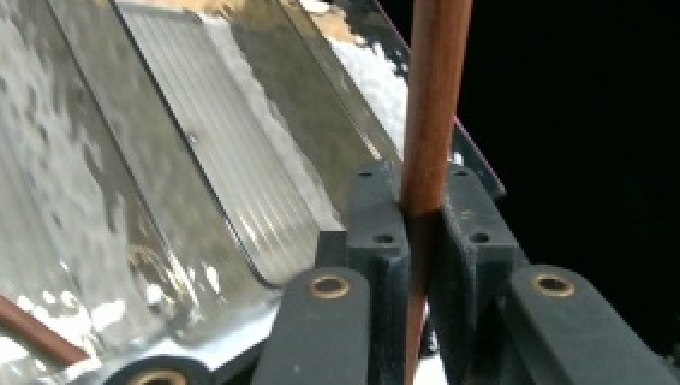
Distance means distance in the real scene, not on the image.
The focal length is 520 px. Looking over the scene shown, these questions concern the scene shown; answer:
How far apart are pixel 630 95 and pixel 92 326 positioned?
3.817ft

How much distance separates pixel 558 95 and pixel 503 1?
0.262m

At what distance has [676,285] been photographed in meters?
1.124

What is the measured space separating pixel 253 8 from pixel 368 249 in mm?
387

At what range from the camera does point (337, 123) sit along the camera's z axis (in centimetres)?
38.3

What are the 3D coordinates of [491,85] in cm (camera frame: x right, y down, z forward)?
(37.7, -26.6, 126.8)

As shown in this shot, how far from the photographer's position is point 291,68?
39.8 cm

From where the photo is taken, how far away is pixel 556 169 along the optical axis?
121.8cm

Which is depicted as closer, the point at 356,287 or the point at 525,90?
the point at 356,287

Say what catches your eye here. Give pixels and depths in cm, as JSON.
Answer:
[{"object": "stick", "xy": [445, 22], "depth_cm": 7.0}]

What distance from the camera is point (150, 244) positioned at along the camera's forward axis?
0.701 feet

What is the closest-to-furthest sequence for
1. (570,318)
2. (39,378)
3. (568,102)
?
(570,318) → (39,378) → (568,102)

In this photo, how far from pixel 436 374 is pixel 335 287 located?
35.6 cm

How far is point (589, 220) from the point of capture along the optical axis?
3.926 ft

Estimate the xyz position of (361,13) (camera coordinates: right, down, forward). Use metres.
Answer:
(0.024, -0.195, 0.558)

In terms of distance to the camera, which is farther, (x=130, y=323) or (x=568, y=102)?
(x=568, y=102)

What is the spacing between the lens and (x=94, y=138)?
0.749 feet

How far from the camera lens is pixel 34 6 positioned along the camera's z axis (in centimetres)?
24.5
